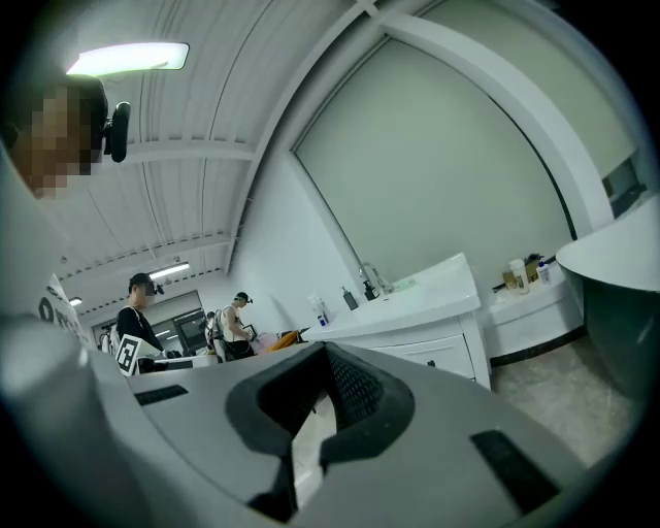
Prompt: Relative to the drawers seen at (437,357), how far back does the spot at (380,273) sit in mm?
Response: Roughly 776 mm.

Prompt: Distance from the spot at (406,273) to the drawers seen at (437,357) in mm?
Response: Roughly 713 mm.

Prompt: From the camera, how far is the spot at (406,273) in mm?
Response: Roughly 1095 mm.

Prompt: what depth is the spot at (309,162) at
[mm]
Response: Roughly 1406 mm.

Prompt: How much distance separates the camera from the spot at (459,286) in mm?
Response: Roughly 445 mm.

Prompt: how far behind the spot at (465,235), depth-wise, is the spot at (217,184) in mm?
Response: Roughly 881 mm.

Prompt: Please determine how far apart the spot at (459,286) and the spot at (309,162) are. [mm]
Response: Roughly 1607 mm.

